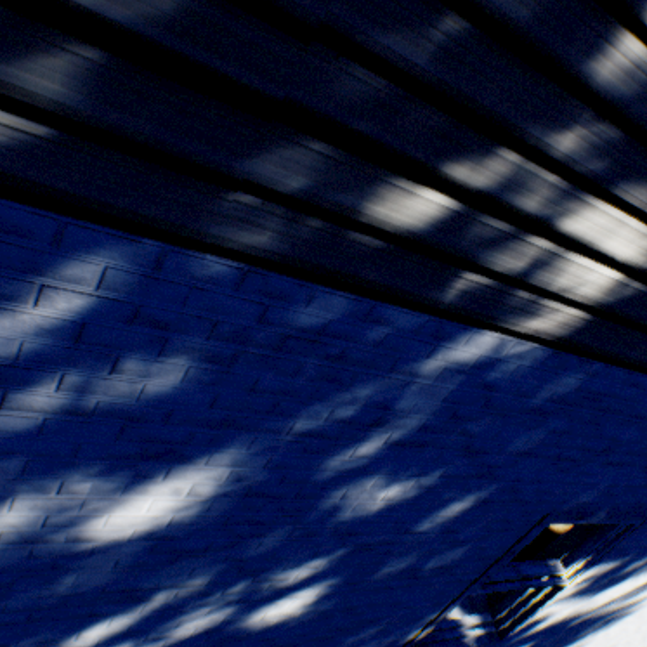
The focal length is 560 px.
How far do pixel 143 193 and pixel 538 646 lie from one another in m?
4.90

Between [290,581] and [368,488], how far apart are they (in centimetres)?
65

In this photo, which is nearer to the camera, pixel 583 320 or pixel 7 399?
pixel 7 399

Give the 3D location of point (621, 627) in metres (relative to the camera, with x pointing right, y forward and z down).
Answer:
(2.78, 4.99, 2.80)

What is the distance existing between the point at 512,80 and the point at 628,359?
131 centimetres

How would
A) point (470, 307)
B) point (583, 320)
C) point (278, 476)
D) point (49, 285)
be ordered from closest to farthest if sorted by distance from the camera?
point (49, 285), point (470, 307), point (583, 320), point (278, 476)

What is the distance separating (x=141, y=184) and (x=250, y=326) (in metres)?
0.44

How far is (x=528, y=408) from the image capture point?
6.56 ft

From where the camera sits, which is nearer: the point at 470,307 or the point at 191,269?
the point at 191,269

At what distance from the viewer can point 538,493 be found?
99.4 inches

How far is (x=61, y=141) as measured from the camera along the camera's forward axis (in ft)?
3.33

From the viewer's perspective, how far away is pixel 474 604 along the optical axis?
13.5 feet

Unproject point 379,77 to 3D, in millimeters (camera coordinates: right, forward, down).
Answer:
(110, 1040, -479)

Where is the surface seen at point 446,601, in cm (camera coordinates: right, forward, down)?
(70, 313, 153)

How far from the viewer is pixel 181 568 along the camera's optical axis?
2.11 metres

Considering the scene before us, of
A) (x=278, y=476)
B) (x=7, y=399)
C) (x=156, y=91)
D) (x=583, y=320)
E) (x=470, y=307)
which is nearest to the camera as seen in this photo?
(x=156, y=91)

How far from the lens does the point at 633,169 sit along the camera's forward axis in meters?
1.33

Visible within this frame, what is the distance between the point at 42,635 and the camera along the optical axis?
7.12ft

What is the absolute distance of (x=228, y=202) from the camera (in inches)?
45.7

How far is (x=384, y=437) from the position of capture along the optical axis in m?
1.89

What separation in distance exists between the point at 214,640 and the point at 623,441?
201 centimetres

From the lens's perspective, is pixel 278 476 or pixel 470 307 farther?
pixel 278 476

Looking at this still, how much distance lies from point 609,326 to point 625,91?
872 mm
